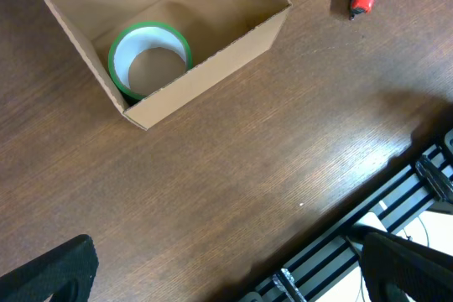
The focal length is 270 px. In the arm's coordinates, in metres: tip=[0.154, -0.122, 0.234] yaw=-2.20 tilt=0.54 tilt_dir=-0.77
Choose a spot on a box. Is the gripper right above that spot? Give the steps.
Box: at (228, 28)
Spot straight below the gripper: (214, 192)
Offset right in the image ≈ 0.013 m
Offset up in the image ≈ 0.213 m
Image right, in the arm's axes = (cos(yaw), sin(yaw)) = (cos(-2.20), sin(-2.20)) = (-0.589, -0.808)
Image up, in the arm's axes = (-sin(yaw), cos(yaw)) = (0.808, -0.589)
Move = offset right × image right + offset up × image up = 0.013 × (-0.589, -0.808) + 0.213 × (0.808, -0.589) = (0.164, -0.136) m
New position = tip + move = (0.154, -0.122) + (0.164, -0.136) = (0.318, -0.258) m
Length of the move = √(0.164² + (-0.136)²) = 0.213 m
Lined up (within 0.02 m)? 0.213 ≥ 0.02, so no
